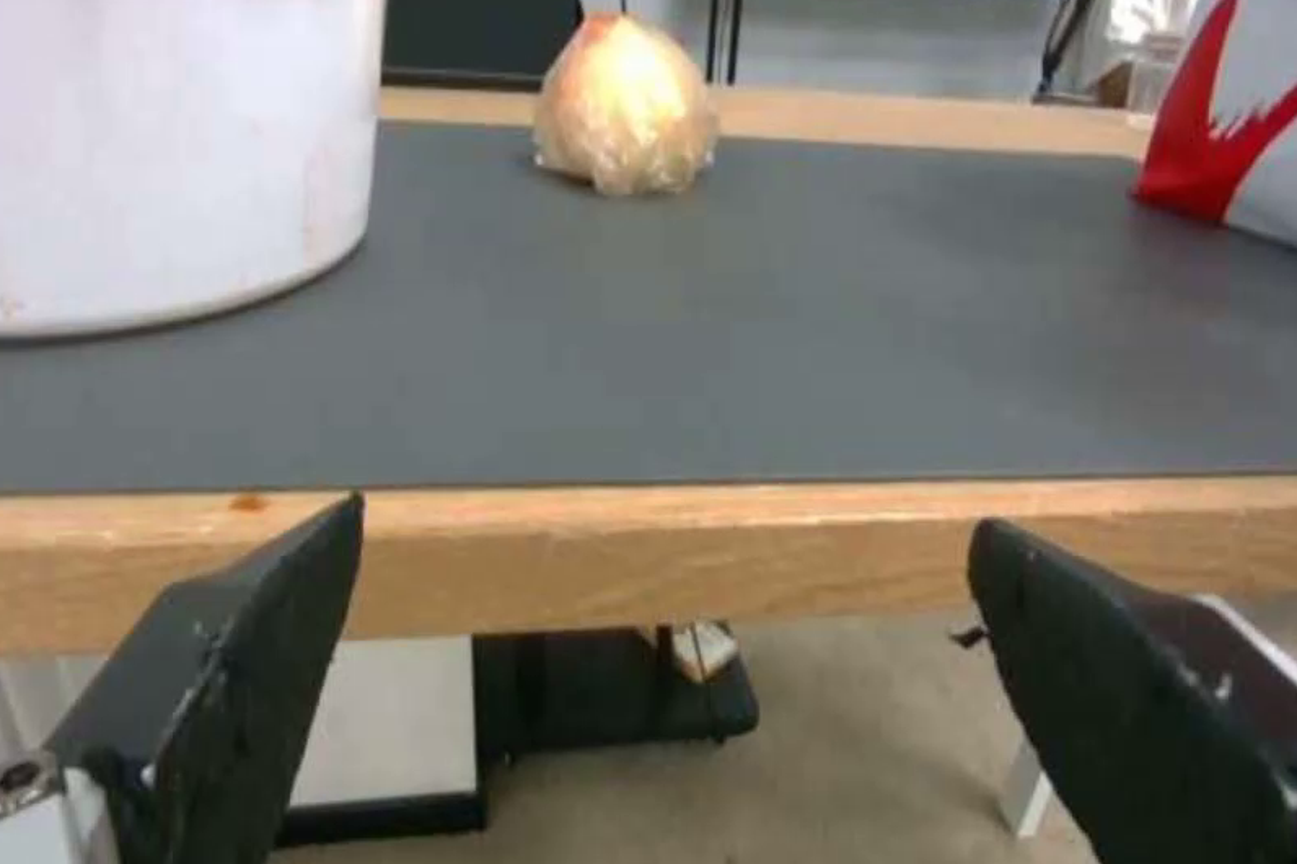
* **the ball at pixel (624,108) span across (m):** 0.09
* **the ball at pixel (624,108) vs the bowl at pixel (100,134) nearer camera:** bowl
